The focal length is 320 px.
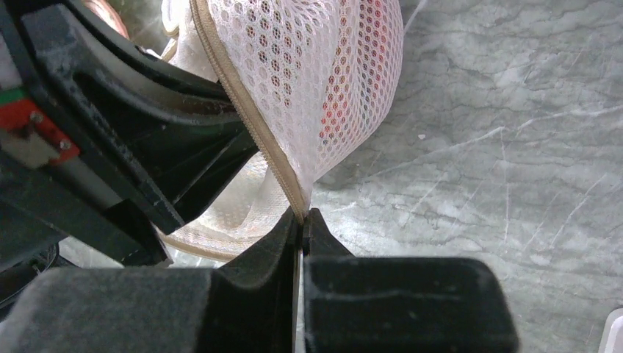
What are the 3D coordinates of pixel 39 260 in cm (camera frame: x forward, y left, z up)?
(43.1, 38.0, -11.7)

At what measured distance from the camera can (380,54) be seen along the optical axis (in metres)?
0.171

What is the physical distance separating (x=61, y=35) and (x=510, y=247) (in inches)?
9.04

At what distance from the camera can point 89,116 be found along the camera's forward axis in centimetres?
8.7

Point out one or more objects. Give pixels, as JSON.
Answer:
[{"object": "mesh wall", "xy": [330, 73]}]

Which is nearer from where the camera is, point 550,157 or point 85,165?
point 85,165

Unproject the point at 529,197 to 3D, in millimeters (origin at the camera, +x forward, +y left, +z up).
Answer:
(186, -125, -13)

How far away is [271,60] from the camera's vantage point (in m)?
0.108

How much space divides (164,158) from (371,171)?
0.457ft

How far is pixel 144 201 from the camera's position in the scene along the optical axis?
11.7cm

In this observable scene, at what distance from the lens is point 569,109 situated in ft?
0.568

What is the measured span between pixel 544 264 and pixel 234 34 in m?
0.207

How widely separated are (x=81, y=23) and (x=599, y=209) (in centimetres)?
24.8

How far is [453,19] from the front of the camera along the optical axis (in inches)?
7.56

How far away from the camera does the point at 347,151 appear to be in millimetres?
183

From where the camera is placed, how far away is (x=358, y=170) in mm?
230

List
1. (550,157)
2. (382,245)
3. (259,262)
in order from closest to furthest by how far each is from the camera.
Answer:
(259,262)
(550,157)
(382,245)

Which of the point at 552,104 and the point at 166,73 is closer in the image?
the point at 166,73
